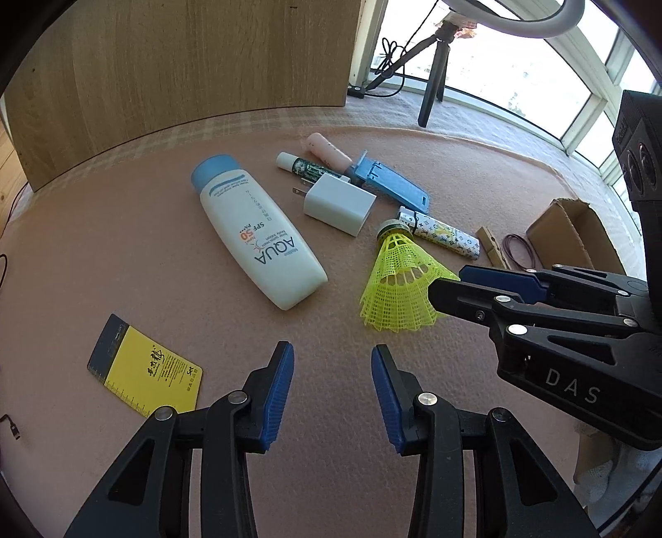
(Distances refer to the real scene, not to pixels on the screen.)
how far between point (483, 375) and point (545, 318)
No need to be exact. 11 centimeters
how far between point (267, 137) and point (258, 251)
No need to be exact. 17 centimeters
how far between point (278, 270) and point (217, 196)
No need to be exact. 7 centimeters
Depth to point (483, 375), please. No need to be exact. 16 centimeters
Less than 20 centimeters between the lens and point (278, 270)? Yes
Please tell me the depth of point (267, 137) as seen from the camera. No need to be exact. 24 centimeters
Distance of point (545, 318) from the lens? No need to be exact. 7 centimeters
